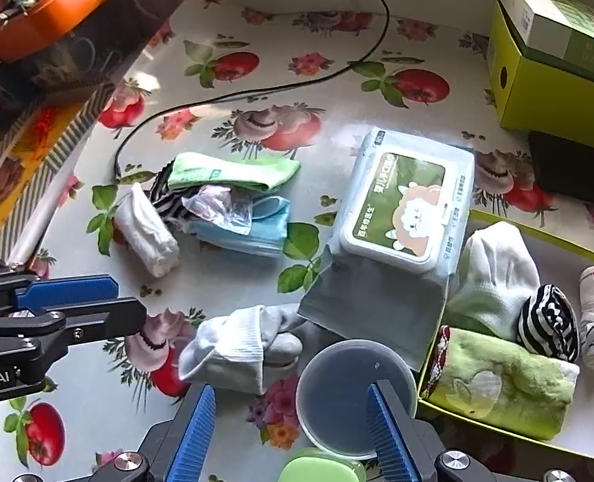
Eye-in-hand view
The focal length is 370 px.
- How much more distant than the surface at (226, 374) is the surface at (128, 213), in inches?
- About 4.1 in further away.
- Find the difference in distance from the camera, the surface at (480, 19) versus the surface at (160, 284). Report lengths in inches.
- The surface at (480, 19) is 2.9 in farther back.
- Please report the distance between the lens and the surface at (109, 427). Report lengths in inches.
- I'd say 10.4 in.
